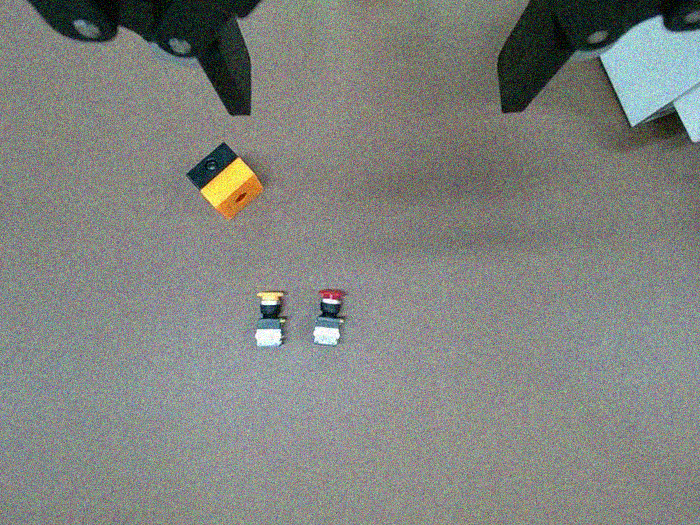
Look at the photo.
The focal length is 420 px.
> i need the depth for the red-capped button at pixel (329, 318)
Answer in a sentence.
The z-distance from the camera to the red-capped button at pixel (329, 318) is 60.0 cm.
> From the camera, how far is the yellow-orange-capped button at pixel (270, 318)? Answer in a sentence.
From the viewpoint of this photo, the yellow-orange-capped button at pixel (270, 318) is 60.2 cm away.
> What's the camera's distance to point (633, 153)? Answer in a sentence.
Relative to the camera, point (633, 153) sits at a depth of 66.1 cm.
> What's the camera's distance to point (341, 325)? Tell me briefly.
Point (341, 325) sits 62.4 cm from the camera.
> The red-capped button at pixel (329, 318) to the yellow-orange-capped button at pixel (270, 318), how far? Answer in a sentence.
Taking depth into account, the red-capped button at pixel (329, 318) and the yellow-orange-capped button at pixel (270, 318) are 8.4 cm apart.
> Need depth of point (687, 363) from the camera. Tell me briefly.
Point (687, 363) is at a depth of 61.5 cm.
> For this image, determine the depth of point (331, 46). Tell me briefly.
Point (331, 46) sits 68.7 cm from the camera.
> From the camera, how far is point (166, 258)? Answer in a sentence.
In this image, the depth of point (166, 258) is roughly 63.6 cm.
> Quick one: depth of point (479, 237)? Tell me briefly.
Along the camera's viewing axis, point (479, 237) is 64.3 cm out.
